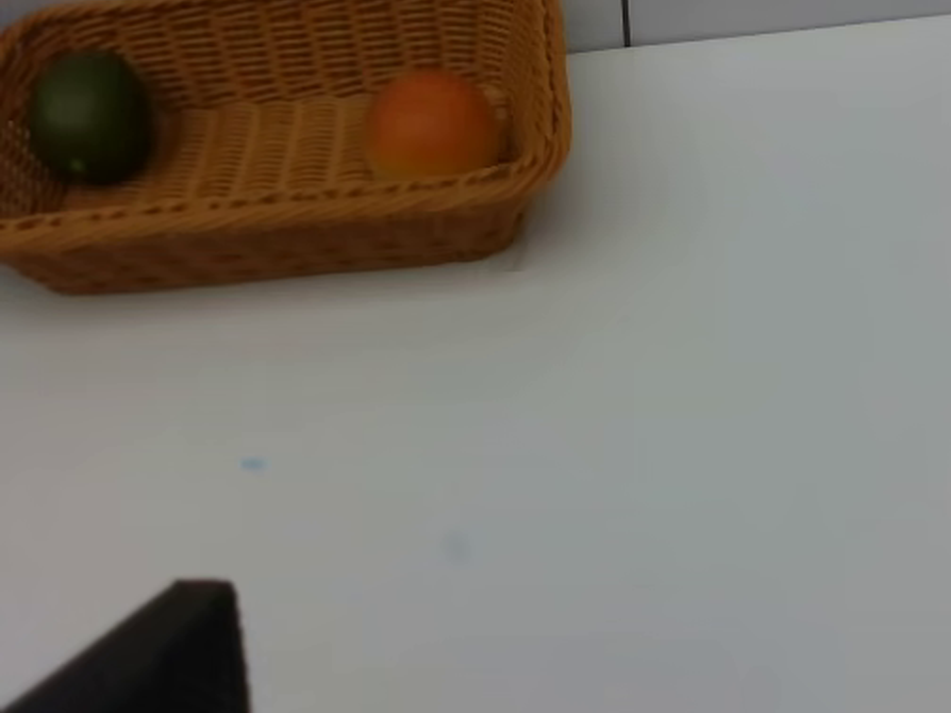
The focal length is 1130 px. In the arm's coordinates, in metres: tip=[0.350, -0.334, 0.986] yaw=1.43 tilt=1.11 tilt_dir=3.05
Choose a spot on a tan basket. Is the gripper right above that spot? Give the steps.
Tan basket: at (240, 214)
Where the gripper would land: below the image
Gap right in the image ≈ -0.178 m
Gap up in the image ≈ 0.306 m
Image right, in the arm's axes = (cos(yaw), sin(yaw)) = (cos(1.43), sin(1.43)) = (0.140, 0.990)
Image up, in the arm's axes = (-sin(yaw), cos(yaw)) = (-0.990, 0.140)
Move = gap right × image right + gap up × image up = -0.178 × (0.140, 0.990) + 0.306 × (-0.990, 0.140) = (-0.328, -0.133) m
Target = tip + move = (0.350, -0.334) + (-0.328, -0.133) = (0.022, -0.467) m
Distance to move = √((-0.328)² + (-0.133)²) = 0.354 m
Lined up (within 0.02 m)? 0.354 ≥ 0.02, so no
